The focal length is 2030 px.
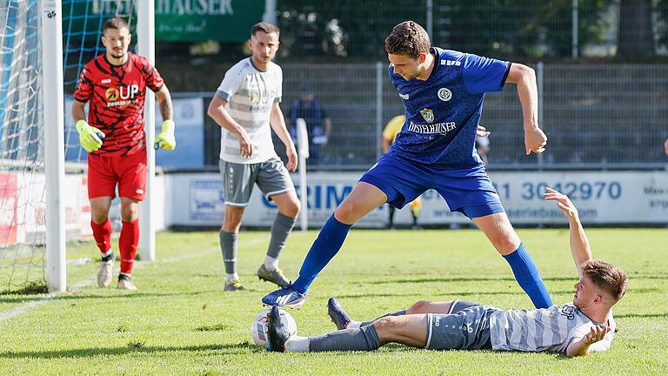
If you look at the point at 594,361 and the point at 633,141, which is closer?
the point at 594,361

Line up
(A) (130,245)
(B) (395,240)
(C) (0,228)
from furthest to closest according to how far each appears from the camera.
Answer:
(B) (395,240) > (C) (0,228) > (A) (130,245)

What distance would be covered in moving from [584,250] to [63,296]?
5729 millimetres

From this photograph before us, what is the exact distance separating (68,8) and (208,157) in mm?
3948

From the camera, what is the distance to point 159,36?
43.2m

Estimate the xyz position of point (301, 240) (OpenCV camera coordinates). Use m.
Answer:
(-0.48, 0.78, 30.11)

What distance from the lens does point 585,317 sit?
1023cm

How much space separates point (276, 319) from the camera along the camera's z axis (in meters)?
10.6

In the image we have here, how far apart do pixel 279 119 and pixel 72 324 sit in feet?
16.9

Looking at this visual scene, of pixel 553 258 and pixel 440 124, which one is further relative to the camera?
pixel 553 258

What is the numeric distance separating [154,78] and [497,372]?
802 centimetres

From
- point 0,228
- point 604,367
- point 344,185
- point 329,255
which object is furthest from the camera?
point 344,185

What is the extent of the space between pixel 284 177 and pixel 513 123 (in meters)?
21.1

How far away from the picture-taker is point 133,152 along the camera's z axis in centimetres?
1686

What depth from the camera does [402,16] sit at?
41344 millimetres

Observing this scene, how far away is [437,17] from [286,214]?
2396cm

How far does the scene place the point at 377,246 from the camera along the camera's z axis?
91.2 ft

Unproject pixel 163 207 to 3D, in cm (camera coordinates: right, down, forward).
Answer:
(-293, 34, 3487)

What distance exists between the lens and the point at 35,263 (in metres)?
19.2

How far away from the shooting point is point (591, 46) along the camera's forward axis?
138 feet

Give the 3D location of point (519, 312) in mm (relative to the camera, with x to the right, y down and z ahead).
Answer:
(963, 643, 10539)

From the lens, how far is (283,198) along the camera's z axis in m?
17.1

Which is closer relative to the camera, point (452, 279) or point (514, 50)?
point (452, 279)
